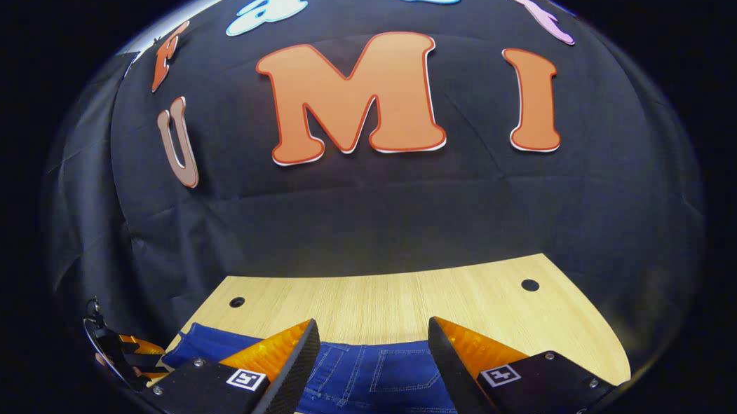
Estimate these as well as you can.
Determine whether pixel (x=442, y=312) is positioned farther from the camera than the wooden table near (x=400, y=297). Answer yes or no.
No.
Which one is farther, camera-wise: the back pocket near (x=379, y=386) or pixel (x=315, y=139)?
Pixel (x=315, y=139).
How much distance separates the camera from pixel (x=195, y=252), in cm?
~58.1 cm.
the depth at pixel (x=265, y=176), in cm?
~48.7 cm.
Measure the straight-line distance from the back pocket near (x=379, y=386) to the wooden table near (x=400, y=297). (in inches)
~11.5 in.
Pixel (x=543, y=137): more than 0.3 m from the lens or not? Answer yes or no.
Yes.
